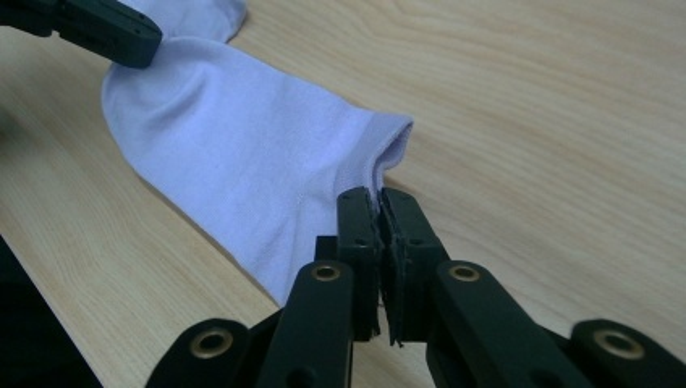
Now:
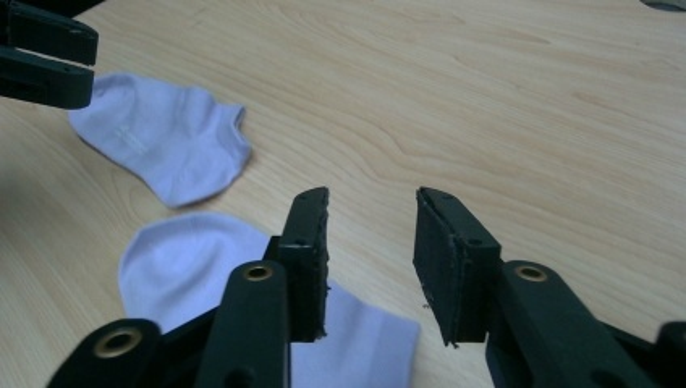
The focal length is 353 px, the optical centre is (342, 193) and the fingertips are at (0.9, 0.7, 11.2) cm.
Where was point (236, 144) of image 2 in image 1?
[232, 2]
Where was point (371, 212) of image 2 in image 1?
[364, 67]
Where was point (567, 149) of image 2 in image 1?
[575, 7]
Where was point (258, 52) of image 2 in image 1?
out of view
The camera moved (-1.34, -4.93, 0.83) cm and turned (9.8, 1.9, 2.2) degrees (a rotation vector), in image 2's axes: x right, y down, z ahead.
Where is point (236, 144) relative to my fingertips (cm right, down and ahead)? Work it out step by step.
In image 1: (232, 2)
Lens distortion: small
With the camera's turn undone = (232, 2) rotated by (-9.8, -1.9, -2.2) degrees = (222, 77)
Disparity in y = 77 − 144 = -67 px
Pixels from centre = 77 − 193 = -116 px
Depth = (focal length × move down − pixels from centre × move ahead) / disparity = (353 × (-4.93) − (-116) × 0.83) / (-67) = (-1740.29 − (-96.28)) / (-67) = -1644.01 / (-67) = 24.5 cm
Right of the camera = (x − centre x) × depth / focal length = (236 − 342) × 24.5 / 353 = -7.4 cm
Down from the camera = (y − centre y) × depth / focal length = (144 − 193) × 24.5 / 353 = -3.4 cm
Offset = (right, down, depth) − fingertips = (-7.4, -3.4, 24.5) − (0.9, 0.7, 11.2) = (-8.3, -4.1, 13.3) cm
Would closing now pinch that exact spot? no
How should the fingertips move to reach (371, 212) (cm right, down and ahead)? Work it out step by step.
In image 1: (364, 67)
Lens distortion: small
With the camera's turn undone = (364, 67) rotated by (-9.8, -1.9, -2.2) degrees = (348, 131)
Disparity in y = 131 − 212 = -81 px
Pixels from centre = 131 − 193 = -62 px
Depth = (focal length × move down − pixels from centre × move ahead) / disparity = (353 × (-4.93) − (-62) × 0.83) / (-81) = (-1740.29 − (-51.46)) / (-81) = -1688.83 / (-81) = 20.8 cm
Right of the camera = (x − centre x) × depth / focal length = (371 − 342) × 20.8 / 353 = 1.7 cm
Down from the camera = (y − centre y) × depth / focal length = (212 − 193) × 20.8 / 353 = 1.1 cm
Offset = (right, down, depth) − fingertips = (1.7, 1.1, 20.8) − (0.9, 0.7, 11.2) = (0.8, 0.4, 9.6) cm
Would closing now pinch that exact spot? no
